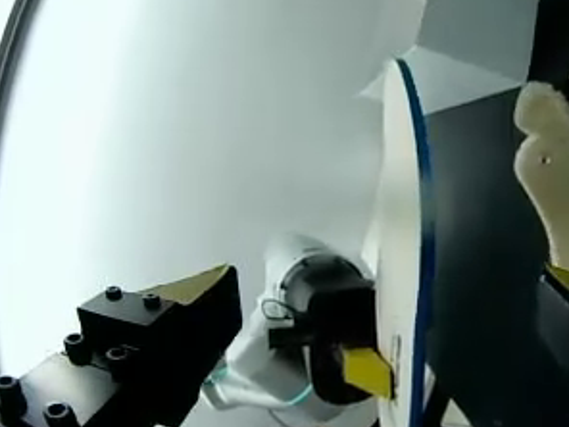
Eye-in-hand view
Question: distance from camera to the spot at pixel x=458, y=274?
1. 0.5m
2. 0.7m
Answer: 1.

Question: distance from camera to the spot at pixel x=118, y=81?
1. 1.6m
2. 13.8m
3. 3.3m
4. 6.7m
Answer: 1.

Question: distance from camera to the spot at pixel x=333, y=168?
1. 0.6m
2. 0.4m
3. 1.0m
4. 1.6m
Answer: 4.

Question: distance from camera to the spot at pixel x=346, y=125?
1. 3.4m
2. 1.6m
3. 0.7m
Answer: 2.

